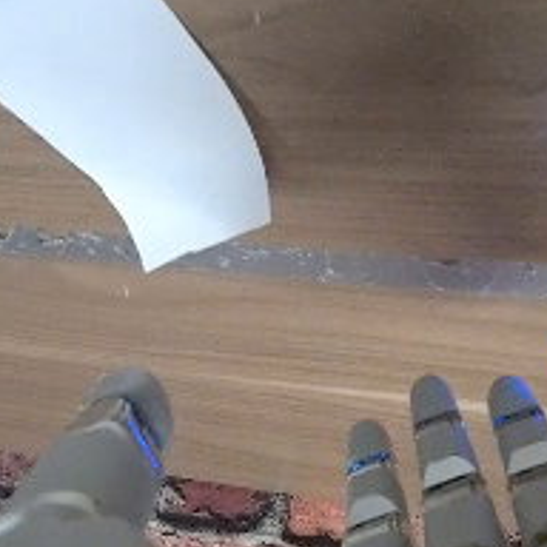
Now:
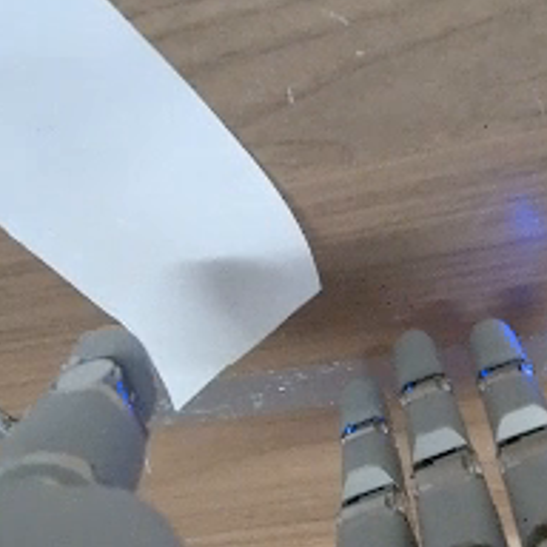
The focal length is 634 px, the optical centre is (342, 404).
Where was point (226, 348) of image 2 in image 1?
[197, 233]
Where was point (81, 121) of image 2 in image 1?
[42, 0]
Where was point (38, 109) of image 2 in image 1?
out of view
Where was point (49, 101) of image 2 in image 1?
out of view
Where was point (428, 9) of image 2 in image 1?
out of view
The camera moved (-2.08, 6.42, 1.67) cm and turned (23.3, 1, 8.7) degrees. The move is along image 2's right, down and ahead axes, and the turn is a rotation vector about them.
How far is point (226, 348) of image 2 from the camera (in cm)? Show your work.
Match in image 1: (197, 233)
Lens distortion: small, but non-square pixels can throw off triangulation
Depth ≈ 21.4 cm
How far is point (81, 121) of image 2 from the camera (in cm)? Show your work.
Match in image 1: (42, 0)
Lens distortion: small, but non-square pixels can throw off triangulation
Depth ≈ 18.7 cm
